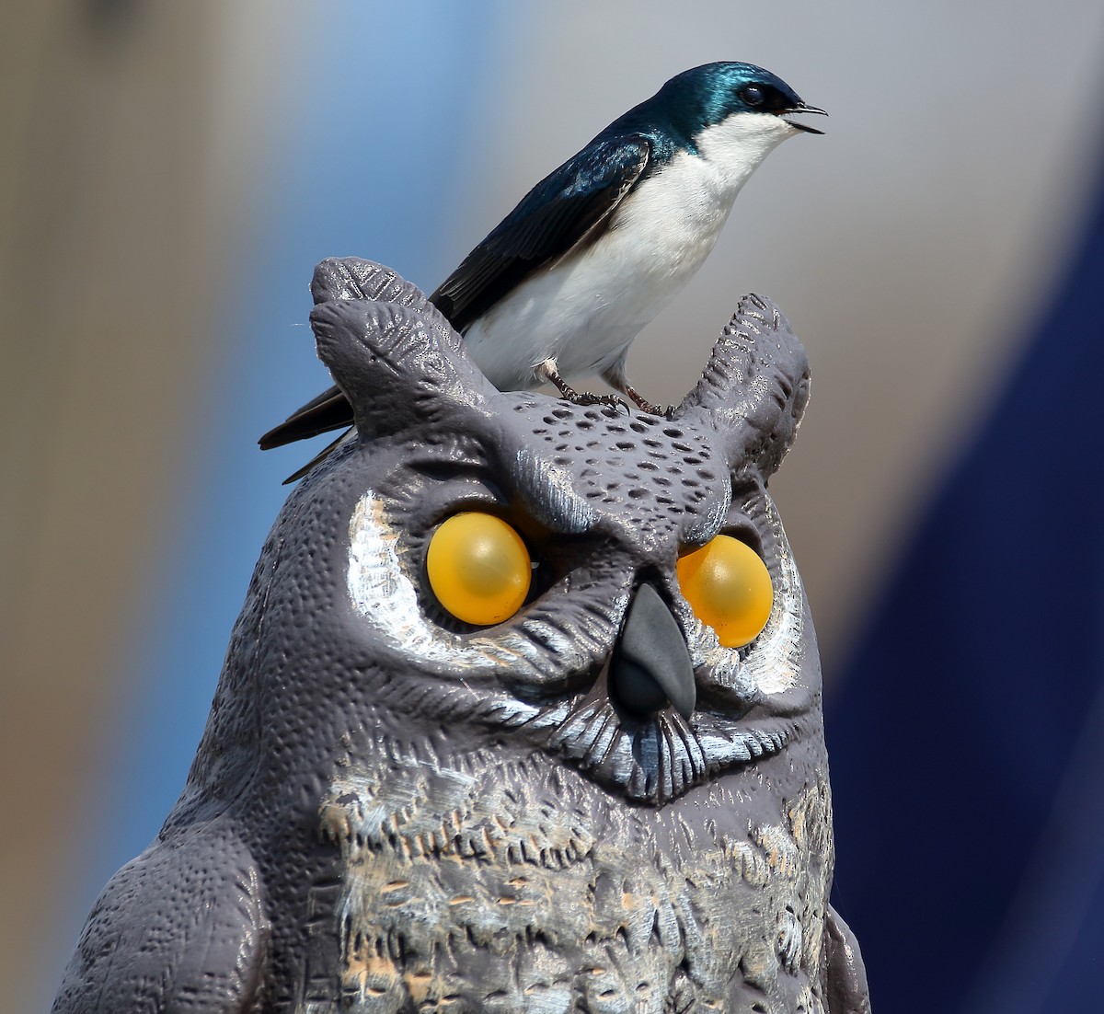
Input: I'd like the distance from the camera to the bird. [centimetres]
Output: 36.9
